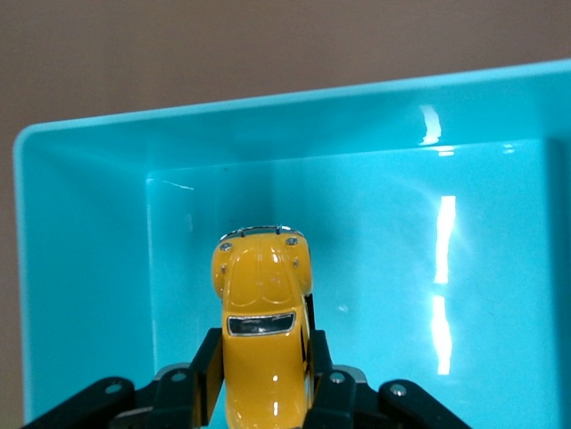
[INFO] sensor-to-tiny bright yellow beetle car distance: 13.7 cm
